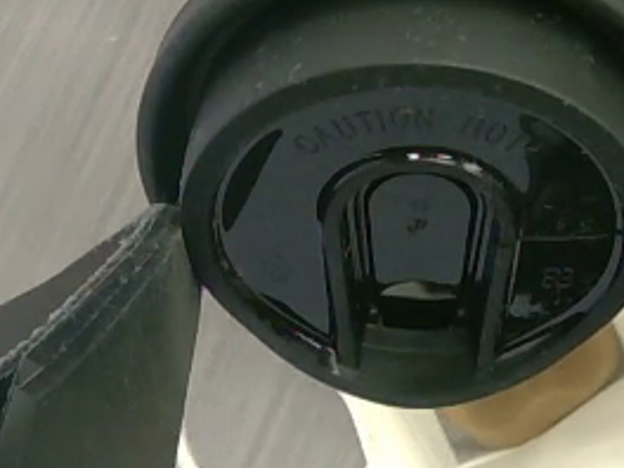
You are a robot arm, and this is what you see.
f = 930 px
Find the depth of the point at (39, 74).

Somewhere near 66.2 centimetres.

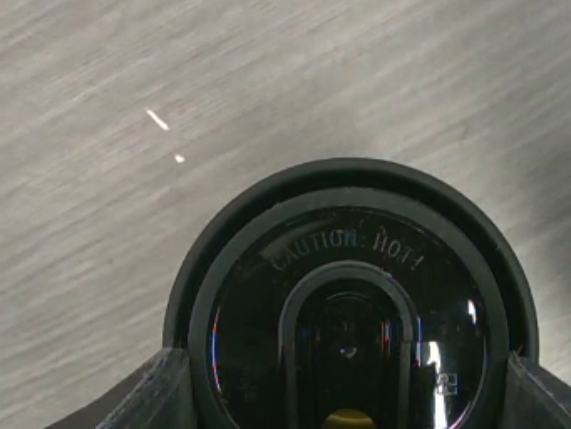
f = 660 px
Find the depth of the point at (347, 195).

Somewhere near 13.6 centimetres.

